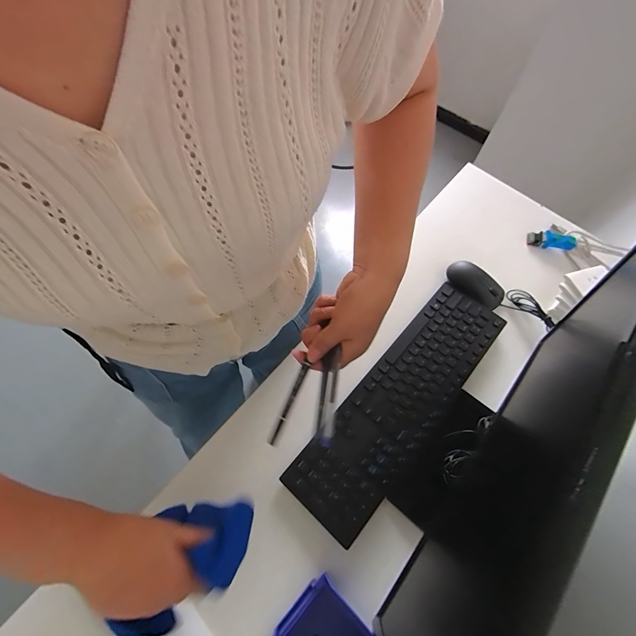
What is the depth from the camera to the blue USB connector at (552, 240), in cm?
65.4
